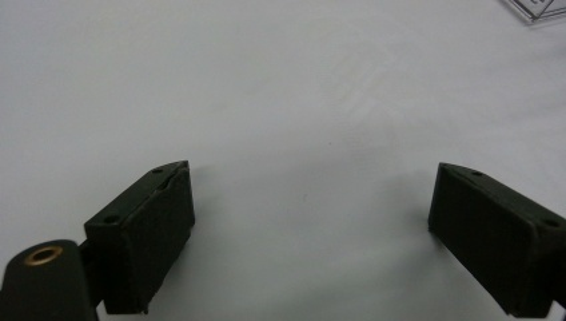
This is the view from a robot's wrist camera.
Any idea how far the spot at (427,305) is from the spot at (303,199)? [inches] Number only.

2.1

What distance is the spot at (427,305) from the camera at? [inches] Number only.

3.7

Using depth, how far is the spot at (418,44) from the spot at (401,305)? [inches] Number only.

4.9

How far is the spot at (303,199) from me, looking through this camera? [inches] Number only.

4.4

